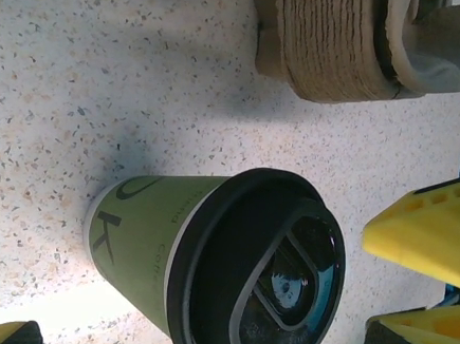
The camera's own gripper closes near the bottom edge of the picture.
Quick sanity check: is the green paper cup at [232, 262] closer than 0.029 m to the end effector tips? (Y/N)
N.
